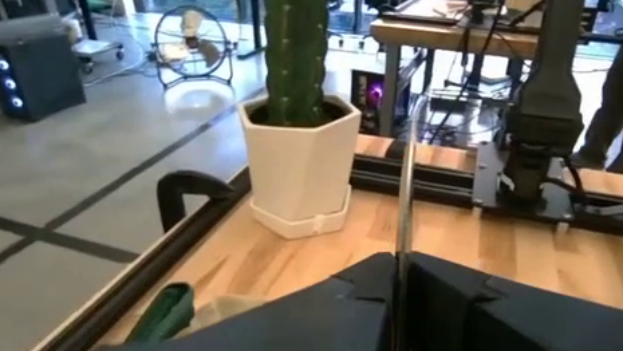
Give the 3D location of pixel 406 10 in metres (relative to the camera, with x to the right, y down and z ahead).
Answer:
(0.441, -0.761, 2.000)

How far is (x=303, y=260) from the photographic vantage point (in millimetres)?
486

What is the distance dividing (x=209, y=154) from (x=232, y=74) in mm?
1443

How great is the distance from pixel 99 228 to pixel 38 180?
0.642 metres

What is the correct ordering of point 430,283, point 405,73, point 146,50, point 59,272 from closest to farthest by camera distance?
point 430,283
point 59,272
point 405,73
point 146,50

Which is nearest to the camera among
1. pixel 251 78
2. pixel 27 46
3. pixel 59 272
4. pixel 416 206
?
pixel 416 206

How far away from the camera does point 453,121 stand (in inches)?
99.97

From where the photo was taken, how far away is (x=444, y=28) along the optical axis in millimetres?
1699

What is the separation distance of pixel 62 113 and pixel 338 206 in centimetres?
325.3

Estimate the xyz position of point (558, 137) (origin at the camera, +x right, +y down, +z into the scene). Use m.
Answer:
(0.294, -0.046, 0.492)

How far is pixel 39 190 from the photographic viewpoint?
228.4 cm

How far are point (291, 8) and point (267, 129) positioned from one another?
12.0cm

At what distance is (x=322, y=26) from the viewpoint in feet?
1.488

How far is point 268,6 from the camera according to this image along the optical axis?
44.6cm

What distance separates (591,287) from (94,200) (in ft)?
7.296

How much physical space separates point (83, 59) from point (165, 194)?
3887 mm

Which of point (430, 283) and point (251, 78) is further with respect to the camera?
point (251, 78)

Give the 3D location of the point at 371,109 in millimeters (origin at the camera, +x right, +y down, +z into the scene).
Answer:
(335, -362, 2385)

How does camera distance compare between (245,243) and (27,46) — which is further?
(27,46)

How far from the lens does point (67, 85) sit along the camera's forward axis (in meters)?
3.265

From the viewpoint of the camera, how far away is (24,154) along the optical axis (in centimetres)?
264.7

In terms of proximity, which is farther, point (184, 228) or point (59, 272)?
point (59, 272)

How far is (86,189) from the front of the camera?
2296mm
